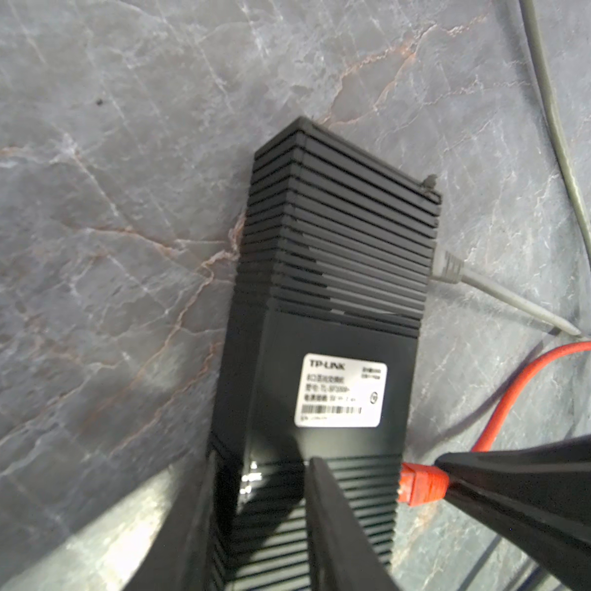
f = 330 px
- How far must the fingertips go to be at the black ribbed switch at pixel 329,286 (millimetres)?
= 57
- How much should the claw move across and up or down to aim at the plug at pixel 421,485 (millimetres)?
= right by 69, then down by 39
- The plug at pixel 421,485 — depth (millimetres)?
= 135
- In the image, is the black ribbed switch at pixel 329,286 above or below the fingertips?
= above
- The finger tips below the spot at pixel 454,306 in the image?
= yes
